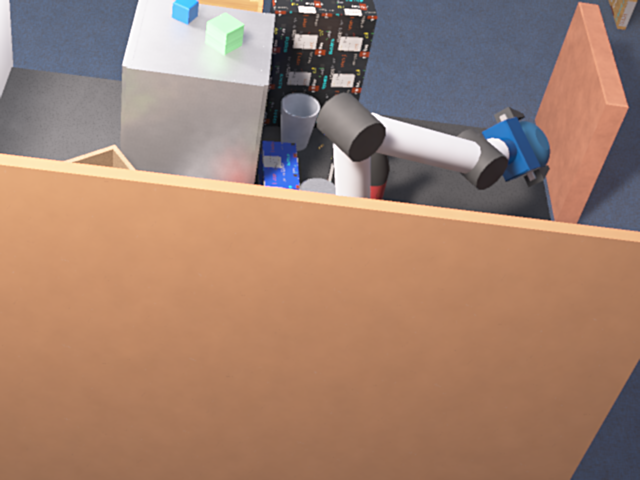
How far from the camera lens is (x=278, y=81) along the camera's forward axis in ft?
7.01

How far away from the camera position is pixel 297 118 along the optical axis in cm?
210.5

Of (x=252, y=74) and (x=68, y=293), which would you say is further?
(x=252, y=74)

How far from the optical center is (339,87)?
2168 millimetres

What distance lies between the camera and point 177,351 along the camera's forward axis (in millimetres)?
1666

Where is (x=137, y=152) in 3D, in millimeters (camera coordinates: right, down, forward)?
(-319, -153, 1902)

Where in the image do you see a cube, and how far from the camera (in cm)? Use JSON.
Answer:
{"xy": [224, 33], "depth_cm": 180.7}

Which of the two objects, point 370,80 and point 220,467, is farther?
point 370,80

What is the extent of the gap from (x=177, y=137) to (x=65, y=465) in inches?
23.78

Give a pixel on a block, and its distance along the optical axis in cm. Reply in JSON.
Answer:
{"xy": [185, 10], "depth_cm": 186.2}

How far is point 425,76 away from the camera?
4006 mm

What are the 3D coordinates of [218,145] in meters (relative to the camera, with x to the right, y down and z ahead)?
(-0.176, -0.164, 1.886)

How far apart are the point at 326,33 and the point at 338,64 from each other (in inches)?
3.12

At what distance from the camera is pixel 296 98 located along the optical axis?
215.8 centimetres

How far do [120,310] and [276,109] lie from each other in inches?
28.44

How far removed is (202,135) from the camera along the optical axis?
1871 mm

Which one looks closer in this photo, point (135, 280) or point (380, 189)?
point (135, 280)

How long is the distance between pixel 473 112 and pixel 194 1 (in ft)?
7.09

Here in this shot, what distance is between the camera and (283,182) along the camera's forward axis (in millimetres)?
1994
